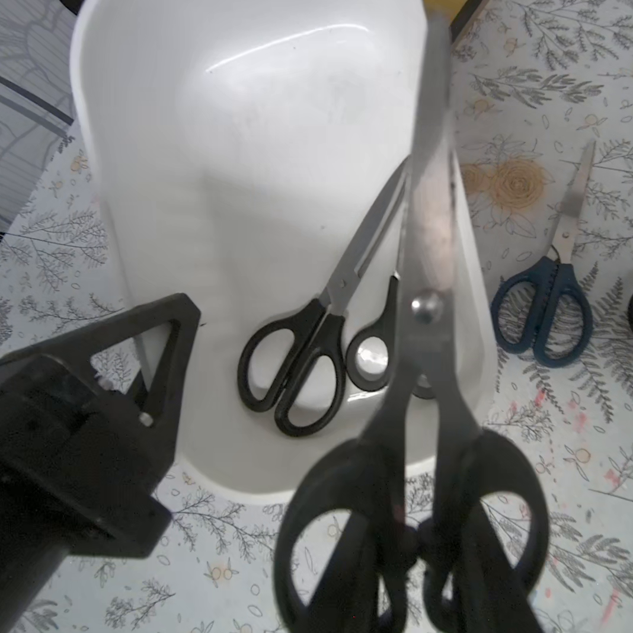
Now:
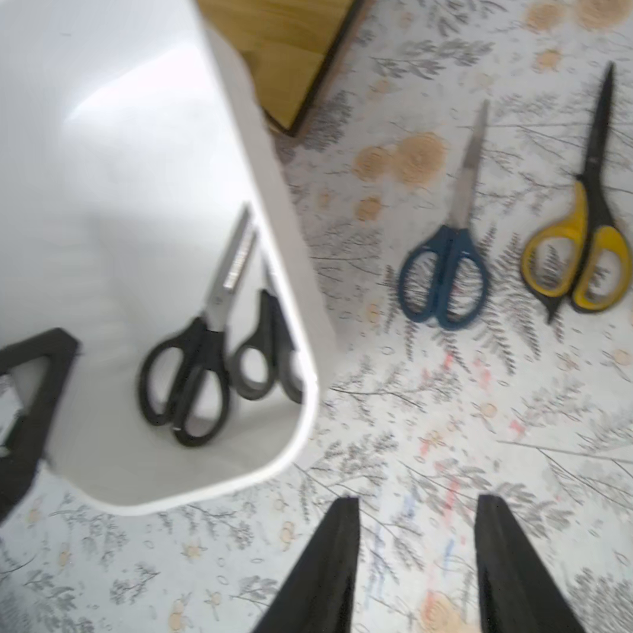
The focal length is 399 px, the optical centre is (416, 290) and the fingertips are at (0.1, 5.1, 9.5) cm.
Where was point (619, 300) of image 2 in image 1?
out of view
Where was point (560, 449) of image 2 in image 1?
out of view
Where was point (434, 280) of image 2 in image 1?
[533, 311]
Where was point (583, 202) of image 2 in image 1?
out of view
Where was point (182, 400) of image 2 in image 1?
[290, 386]
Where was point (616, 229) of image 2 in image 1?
out of view
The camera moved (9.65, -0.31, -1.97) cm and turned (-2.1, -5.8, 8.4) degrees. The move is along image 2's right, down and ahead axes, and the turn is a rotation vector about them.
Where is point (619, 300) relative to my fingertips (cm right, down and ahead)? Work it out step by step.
Same point in image 1: out of view, so can't triangulate
Depth ~ 24.8 cm
Right of the camera = (x - centre x) * depth / focal length = (619 - 416) * 24.8 / 399 = 12.6 cm
Down from the camera = (y - centre y) * depth / focal length = (300 - 290) * 24.8 / 399 = 0.6 cm
Offset = (right, down, depth) - fingertips = (12.6, 0.6, 24.8) - (0.1, 5.1, 9.5) = (12.5, -4.5, 15.3) cm
Would closing now pinch that exact spot? no
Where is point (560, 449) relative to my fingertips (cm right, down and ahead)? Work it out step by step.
Same point in image 1: out of view, so can't triangulate
Depth ~ 24.7 cm
Right of the camera ~ 9.0 cm
Down from the camera ~ 9.2 cm
Offset = (right, down, depth) - fingertips = (9.0, 9.2, 24.7) - (0.1, 5.1, 9.5) = (8.9, 4.1, 15.2) cm
Would closing now pinch that exact spot? no
